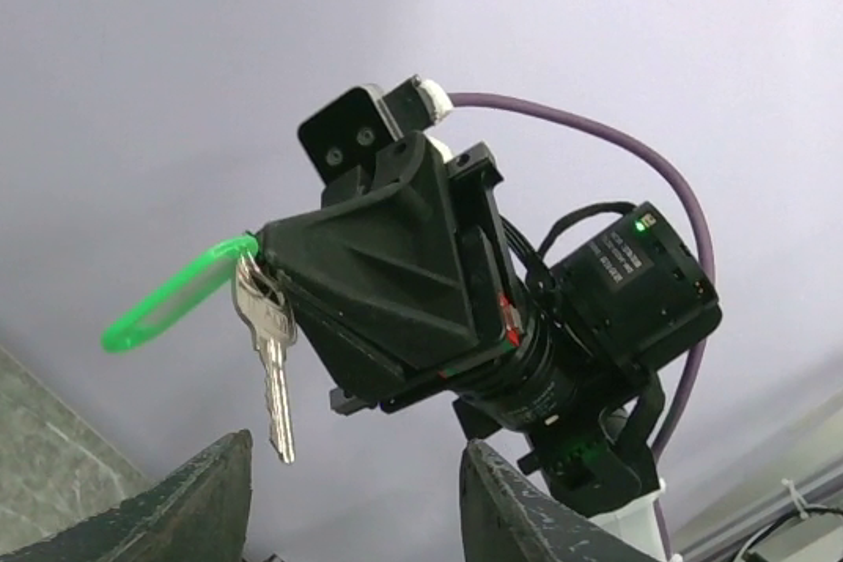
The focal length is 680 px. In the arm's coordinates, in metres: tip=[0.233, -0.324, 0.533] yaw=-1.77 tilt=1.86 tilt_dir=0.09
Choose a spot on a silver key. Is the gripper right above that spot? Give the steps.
Silver key: at (260, 301)
Going straight down, the gripper lands: below the image
Offset right in the image ≈ -0.031 m
Offset up in the image ≈ 0.040 m
Image right, in the arm's axes = (cos(yaw), sin(yaw)) = (cos(-1.77), sin(-1.77)) = (-0.198, -0.980)
Image up, in the arm's axes = (-sin(yaw), cos(yaw)) = (0.980, -0.198)
Move = offset right · image right + offset up · image up = -0.031 · (-0.198, -0.980) + 0.040 · (0.980, -0.198) = (0.045, 0.022) m
Goal = tip + move = (0.233, -0.324) + (0.045, 0.022) = (0.278, -0.302) m
Length of the move = √(0.045² + 0.022²) = 0.050 m
Lined up (within 0.02 m)? 0.050 ≥ 0.02, so no
